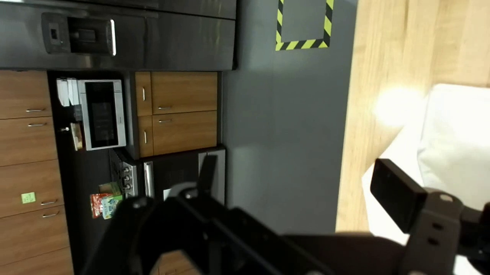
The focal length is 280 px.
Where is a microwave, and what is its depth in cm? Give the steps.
Pixel: (99, 92)
Endpoints: (99, 79), (106, 148)
Size in the image = sqrt((106 - 99)^2 + (148 - 79)^2) = 69 px
True size ≈ 55.1 cm
Depth = focal length * true size / size in the image = 280 * 55.1 / 69 = 223.6 cm
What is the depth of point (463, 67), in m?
0.283
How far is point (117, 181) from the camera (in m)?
2.519
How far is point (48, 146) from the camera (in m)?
2.135
